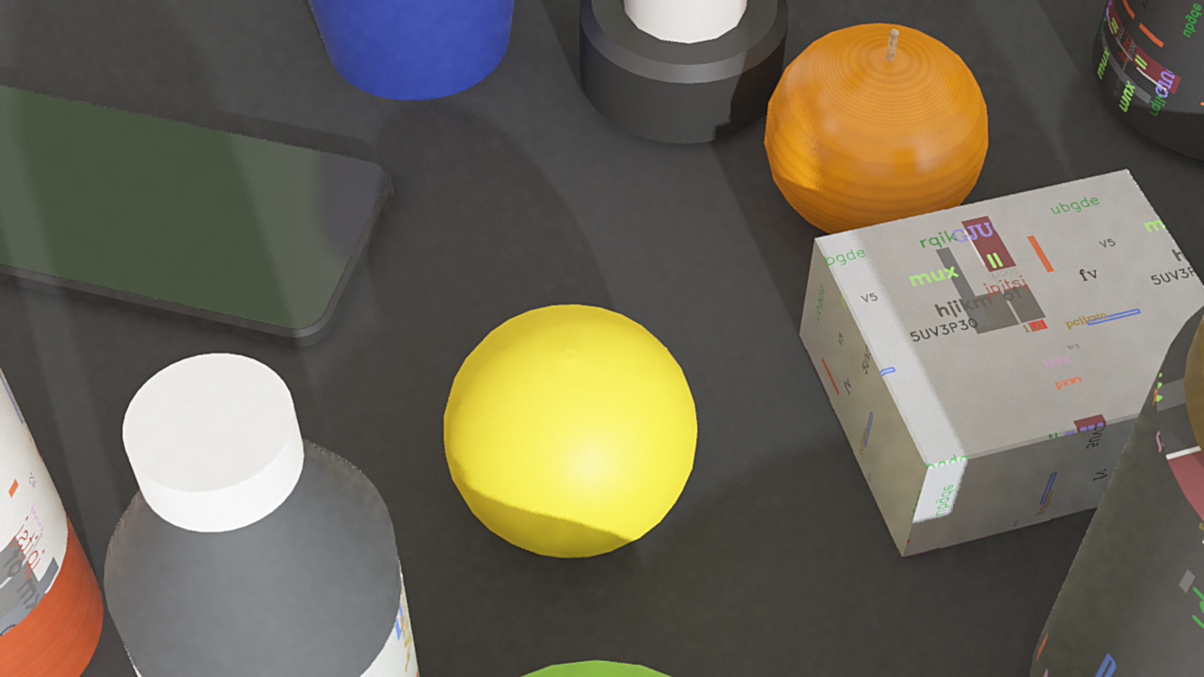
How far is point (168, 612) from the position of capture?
0.317 m

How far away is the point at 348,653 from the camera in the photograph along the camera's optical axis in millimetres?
330

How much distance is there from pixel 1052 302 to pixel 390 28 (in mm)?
223

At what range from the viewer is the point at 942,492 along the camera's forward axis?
17.33 inches

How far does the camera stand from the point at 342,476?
0.335 m

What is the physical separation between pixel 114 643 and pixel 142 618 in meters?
0.134

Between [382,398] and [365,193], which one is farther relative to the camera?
[365,193]

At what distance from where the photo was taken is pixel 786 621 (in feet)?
1.484

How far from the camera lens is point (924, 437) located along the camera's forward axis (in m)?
0.434

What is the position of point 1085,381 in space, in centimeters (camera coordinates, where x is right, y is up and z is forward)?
(12.7, -1.1, 44.5)

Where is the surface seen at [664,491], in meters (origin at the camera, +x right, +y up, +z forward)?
(0.016, -0.039, 0.431)

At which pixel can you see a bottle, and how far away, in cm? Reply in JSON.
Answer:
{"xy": [249, 539], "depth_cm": 30.9}

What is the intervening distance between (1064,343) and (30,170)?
12.65 inches

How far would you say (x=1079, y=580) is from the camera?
15.35 inches

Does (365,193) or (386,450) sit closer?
(386,450)

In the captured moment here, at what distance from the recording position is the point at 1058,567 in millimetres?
463

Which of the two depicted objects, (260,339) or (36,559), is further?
(260,339)

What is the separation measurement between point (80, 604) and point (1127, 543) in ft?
0.837
